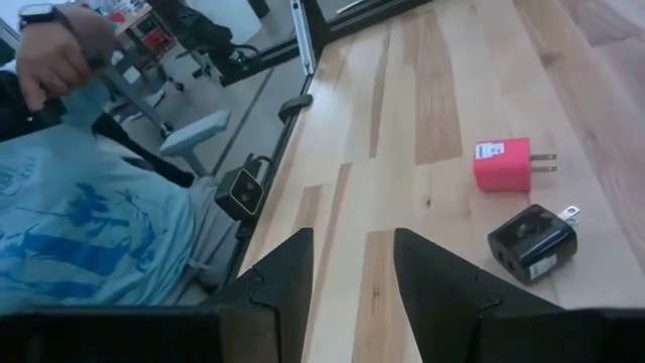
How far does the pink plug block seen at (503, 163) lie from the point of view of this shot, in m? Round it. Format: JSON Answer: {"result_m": 0.25}
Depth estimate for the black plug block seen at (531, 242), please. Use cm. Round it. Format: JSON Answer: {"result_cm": 20}
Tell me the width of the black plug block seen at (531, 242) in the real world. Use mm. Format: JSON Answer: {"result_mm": 38}
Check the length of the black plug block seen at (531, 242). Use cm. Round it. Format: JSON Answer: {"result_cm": 6}
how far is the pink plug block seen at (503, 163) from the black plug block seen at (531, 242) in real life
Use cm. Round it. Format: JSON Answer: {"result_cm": 7}
